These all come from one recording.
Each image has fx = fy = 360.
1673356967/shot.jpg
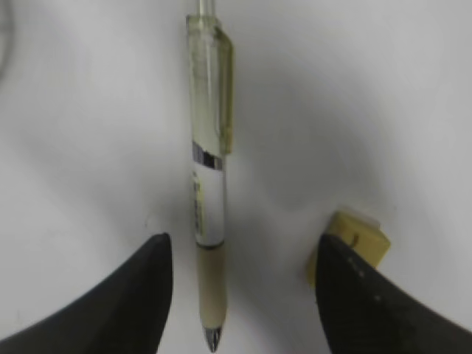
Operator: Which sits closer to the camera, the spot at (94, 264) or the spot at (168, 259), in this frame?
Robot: the spot at (168, 259)
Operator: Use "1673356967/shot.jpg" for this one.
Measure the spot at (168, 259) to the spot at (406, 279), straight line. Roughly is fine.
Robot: about 10 cm
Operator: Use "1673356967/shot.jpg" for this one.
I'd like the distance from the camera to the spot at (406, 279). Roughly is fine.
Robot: about 15 cm
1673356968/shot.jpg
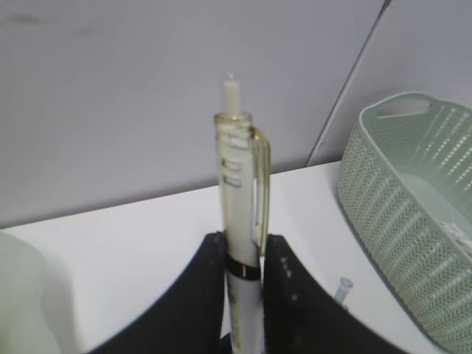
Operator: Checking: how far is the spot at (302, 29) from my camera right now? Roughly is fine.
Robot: about 33 cm
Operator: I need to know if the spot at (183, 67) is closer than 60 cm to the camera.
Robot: yep
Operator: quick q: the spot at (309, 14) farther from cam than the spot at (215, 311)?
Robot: yep
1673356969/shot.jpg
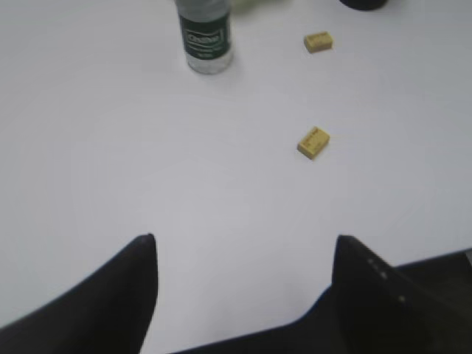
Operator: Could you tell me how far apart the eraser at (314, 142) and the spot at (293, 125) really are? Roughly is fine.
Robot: about 4 cm
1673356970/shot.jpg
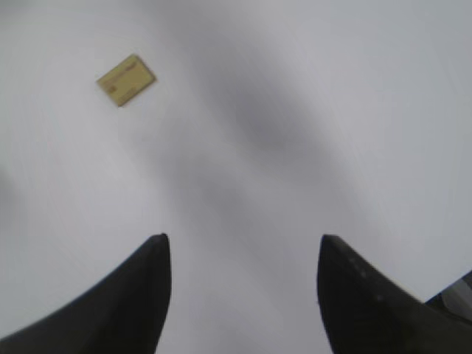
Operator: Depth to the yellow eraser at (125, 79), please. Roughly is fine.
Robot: about 25 cm
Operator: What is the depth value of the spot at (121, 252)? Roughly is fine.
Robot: about 27 cm
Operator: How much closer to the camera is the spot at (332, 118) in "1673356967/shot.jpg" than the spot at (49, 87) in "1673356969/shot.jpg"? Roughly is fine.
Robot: 30 cm
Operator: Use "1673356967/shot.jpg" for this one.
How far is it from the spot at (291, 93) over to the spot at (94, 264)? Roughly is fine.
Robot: about 11 cm
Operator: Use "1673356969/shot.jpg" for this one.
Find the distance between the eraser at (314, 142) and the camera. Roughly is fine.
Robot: about 37 cm
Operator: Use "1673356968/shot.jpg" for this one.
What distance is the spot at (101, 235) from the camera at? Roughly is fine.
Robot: about 36 cm
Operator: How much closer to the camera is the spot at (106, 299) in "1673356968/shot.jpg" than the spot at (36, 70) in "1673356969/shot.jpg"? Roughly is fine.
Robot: 13 cm
